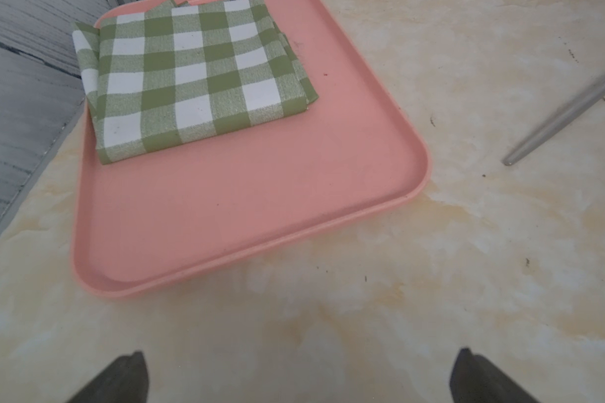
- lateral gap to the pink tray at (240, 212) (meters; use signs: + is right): -0.028
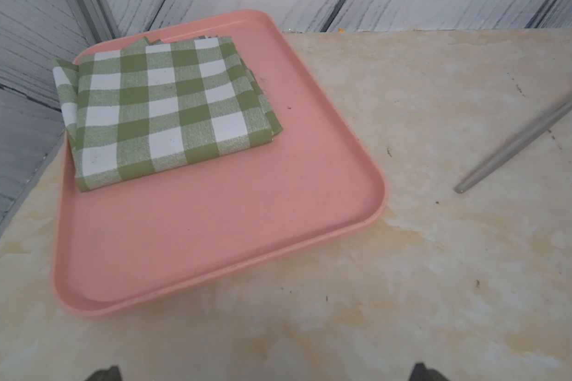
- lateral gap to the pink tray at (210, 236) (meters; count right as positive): -0.027
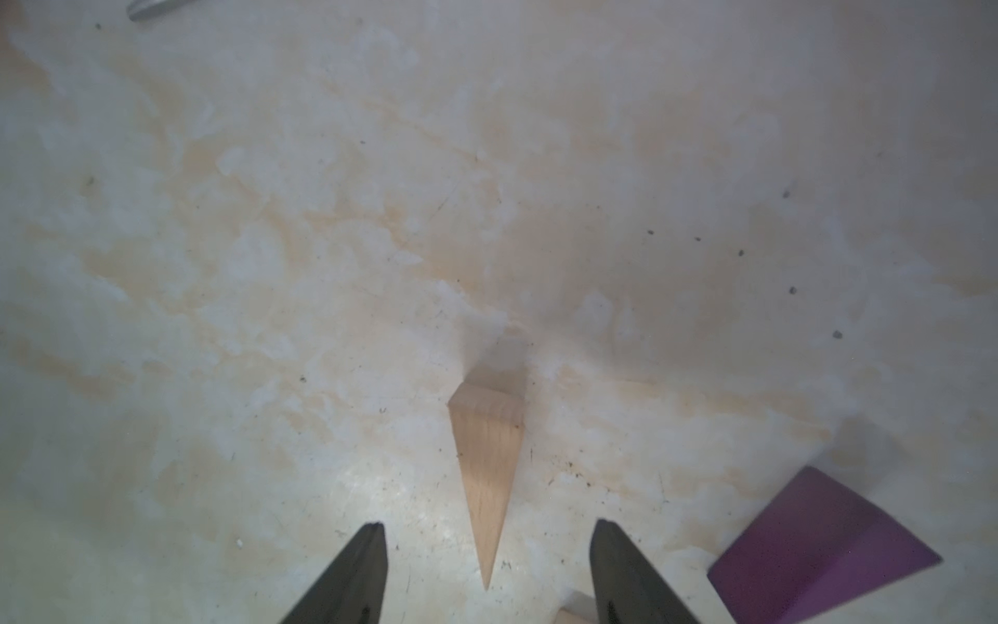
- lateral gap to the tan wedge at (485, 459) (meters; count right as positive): -0.003
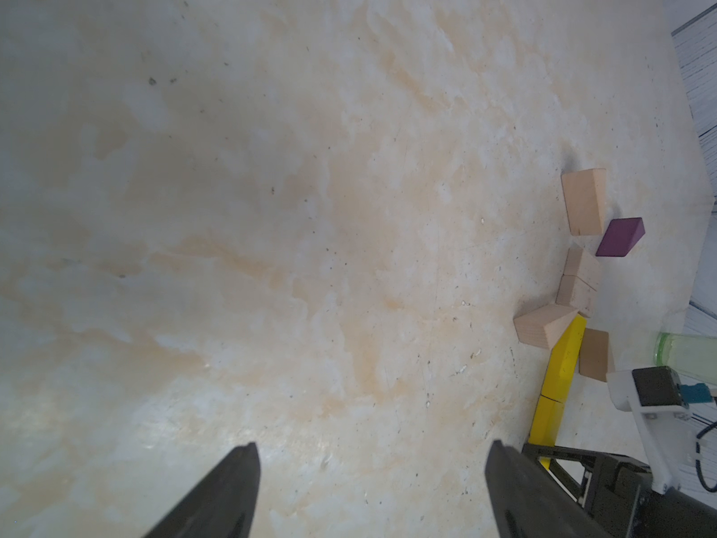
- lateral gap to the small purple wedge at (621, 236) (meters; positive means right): 0.306
